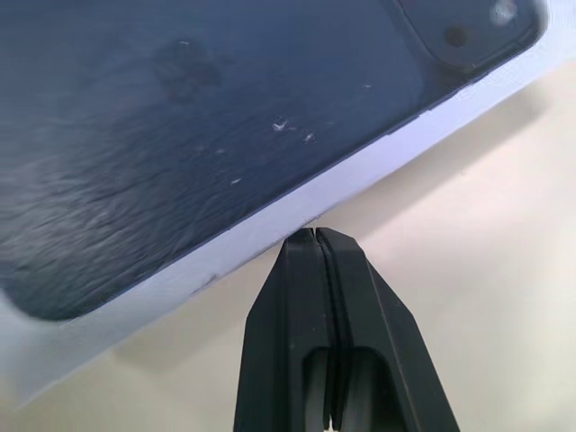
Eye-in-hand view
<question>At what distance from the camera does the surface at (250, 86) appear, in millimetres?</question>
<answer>The estimated depth of the surface at (250, 86) from the camera is 91mm.</answer>
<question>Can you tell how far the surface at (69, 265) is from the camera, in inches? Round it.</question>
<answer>The depth of the surface at (69, 265) is 3in.</answer>
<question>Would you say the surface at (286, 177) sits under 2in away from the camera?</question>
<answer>No</answer>
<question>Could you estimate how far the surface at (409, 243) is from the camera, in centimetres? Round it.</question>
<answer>The surface at (409, 243) sits 13cm from the camera.</answer>
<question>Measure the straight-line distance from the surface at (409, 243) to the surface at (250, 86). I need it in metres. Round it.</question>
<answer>The direct distance between the surface at (409, 243) and the surface at (250, 86) works out to 0.08m.</answer>
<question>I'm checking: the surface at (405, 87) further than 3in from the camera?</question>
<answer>Yes</answer>
